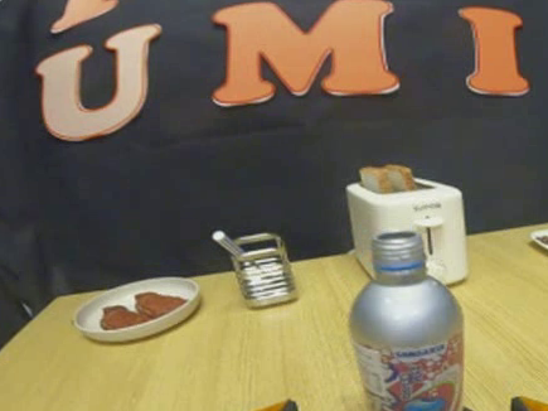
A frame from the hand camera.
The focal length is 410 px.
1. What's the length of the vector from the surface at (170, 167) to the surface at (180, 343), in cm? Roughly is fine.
39 cm
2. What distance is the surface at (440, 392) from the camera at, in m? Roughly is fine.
0.19 m
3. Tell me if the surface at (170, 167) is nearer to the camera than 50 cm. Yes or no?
no
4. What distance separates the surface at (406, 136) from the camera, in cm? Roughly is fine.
68 cm
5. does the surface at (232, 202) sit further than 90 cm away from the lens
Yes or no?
no
